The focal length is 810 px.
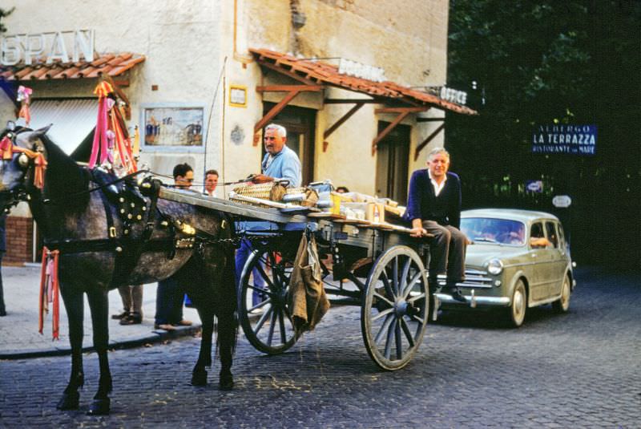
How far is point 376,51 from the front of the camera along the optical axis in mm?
18906

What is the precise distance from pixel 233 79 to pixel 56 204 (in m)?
8.33

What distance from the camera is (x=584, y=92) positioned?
917 inches

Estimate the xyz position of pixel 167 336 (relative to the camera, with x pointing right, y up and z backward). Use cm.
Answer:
(-179, -142, -943)

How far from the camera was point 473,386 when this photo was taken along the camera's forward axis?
736 cm

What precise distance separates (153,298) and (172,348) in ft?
11.6

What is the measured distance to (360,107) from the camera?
17344 mm

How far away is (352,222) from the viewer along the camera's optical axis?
7.47 meters

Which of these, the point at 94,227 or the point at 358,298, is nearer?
the point at 94,227

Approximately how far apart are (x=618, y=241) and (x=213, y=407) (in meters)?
25.2

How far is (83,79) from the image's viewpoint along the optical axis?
1476 centimetres

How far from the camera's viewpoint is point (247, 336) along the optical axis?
8148 millimetres

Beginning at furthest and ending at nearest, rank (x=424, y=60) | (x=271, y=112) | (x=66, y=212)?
1. (x=424, y=60)
2. (x=271, y=112)
3. (x=66, y=212)

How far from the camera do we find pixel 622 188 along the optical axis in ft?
92.7

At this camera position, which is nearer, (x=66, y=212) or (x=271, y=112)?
(x=66, y=212)

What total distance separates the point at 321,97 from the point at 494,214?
5218mm

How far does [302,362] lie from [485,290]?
3.88 metres

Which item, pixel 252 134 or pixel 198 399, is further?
pixel 252 134

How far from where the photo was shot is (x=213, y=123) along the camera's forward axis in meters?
13.8

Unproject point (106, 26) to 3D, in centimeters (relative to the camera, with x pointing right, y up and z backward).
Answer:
(-388, 341, -1466)

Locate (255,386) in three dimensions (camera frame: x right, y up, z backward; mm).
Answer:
(-569, -1495, -7062)

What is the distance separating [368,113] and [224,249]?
11.8 meters

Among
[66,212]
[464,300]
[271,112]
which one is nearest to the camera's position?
[66,212]
